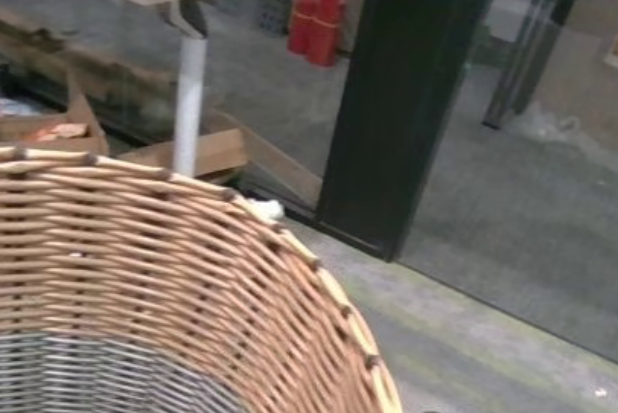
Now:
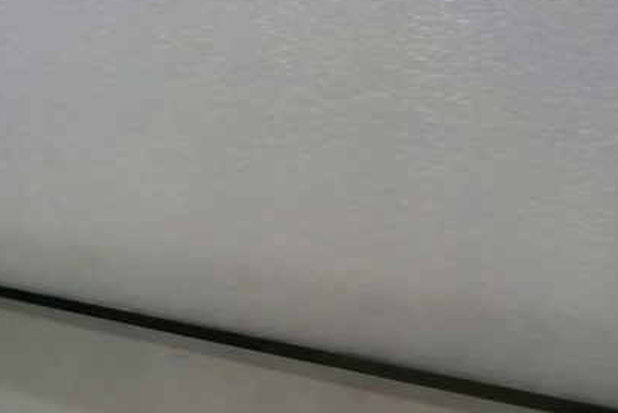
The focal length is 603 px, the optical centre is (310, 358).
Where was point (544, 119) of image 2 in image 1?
out of view
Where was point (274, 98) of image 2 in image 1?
out of view
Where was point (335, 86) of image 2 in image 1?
out of view
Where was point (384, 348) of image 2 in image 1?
out of view
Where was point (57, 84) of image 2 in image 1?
out of view
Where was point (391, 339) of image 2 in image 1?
out of view
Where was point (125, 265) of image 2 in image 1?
out of view
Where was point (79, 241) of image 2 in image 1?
out of view
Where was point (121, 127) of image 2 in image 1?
out of view
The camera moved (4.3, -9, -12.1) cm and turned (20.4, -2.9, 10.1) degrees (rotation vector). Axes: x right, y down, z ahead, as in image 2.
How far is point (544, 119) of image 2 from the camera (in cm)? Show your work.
Match in image 1: out of view, so can't triangulate
Depth ≈ 31.4 cm
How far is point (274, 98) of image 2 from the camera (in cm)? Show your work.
Match in image 1: out of view, so can't triangulate
Depth ≈ 38.8 cm
